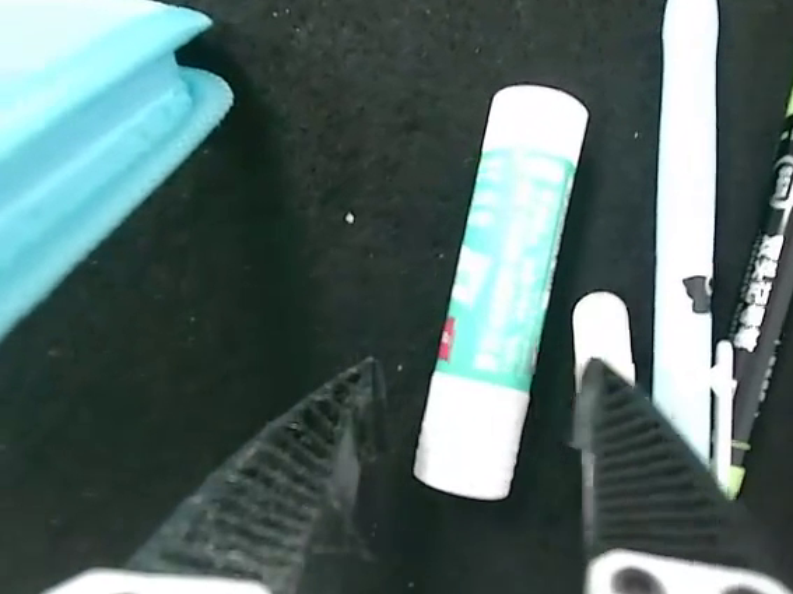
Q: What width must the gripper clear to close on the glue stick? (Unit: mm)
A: 21 mm
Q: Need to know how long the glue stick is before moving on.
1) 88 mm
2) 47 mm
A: 1
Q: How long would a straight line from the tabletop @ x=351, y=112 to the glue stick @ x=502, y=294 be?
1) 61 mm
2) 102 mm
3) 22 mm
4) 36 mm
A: 1
